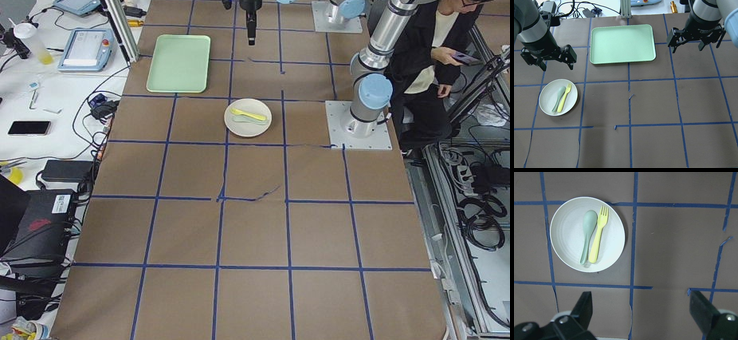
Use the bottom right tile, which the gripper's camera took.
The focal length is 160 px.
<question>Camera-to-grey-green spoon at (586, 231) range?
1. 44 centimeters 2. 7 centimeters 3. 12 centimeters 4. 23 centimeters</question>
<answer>1.</answer>
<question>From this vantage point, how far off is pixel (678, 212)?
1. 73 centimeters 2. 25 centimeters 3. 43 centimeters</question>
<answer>3.</answer>
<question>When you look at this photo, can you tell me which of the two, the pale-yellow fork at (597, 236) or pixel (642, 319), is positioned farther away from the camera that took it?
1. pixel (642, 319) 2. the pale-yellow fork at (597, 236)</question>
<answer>1.</answer>
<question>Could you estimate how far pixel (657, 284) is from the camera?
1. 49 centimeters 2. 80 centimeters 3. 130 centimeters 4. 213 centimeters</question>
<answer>1.</answer>
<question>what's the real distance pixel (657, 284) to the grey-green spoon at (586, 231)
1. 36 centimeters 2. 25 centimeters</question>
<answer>2.</answer>
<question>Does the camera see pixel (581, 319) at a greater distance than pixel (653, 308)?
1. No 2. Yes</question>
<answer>1.</answer>
